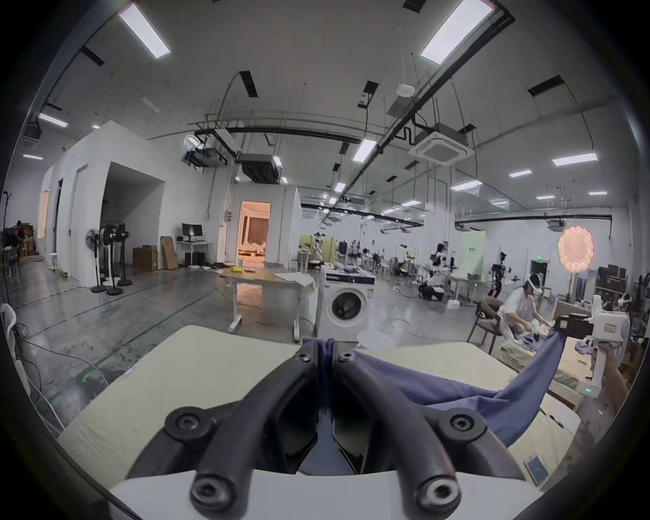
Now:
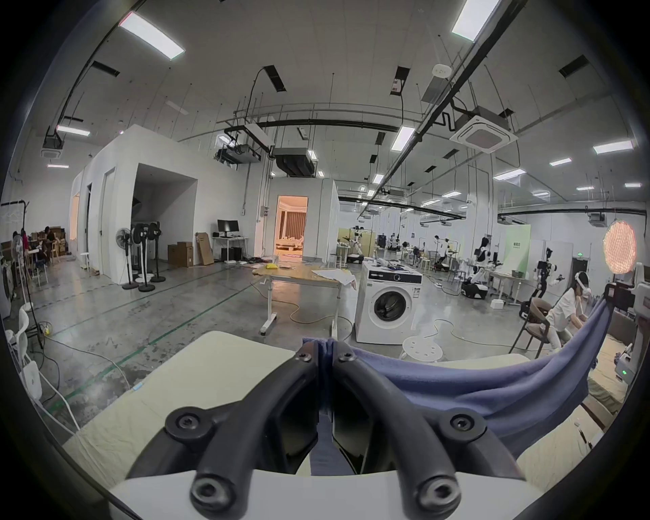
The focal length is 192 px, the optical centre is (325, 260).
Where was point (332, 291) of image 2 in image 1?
[294, 293]
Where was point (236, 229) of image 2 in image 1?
[199, 233]
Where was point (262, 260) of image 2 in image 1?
[225, 265]
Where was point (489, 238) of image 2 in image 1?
[446, 244]
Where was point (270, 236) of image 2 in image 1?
[233, 242]
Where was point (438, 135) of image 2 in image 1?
[401, 147]
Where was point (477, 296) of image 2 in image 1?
[434, 297]
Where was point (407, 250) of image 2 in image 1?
[367, 256]
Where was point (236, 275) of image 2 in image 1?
[200, 279]
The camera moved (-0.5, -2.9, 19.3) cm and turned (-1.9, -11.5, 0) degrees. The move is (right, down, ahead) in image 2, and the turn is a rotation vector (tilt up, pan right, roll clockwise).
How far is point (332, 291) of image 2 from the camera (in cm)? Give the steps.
In image 1: (294, 293)
Lens distortion: small
Without the rotation = (294, 293) rotated by (1.9, 11.5, 0) degrees = (333, 286)
Shift in y = 286 - 291 = -5 px, too small to triangulate
Depth by eye ≈ 387.9 cm
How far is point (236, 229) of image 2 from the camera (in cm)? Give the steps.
In image 1: (199, 233)
Lens distortion: too large to triangulate
Depth by eye ≈ 556.0 cm
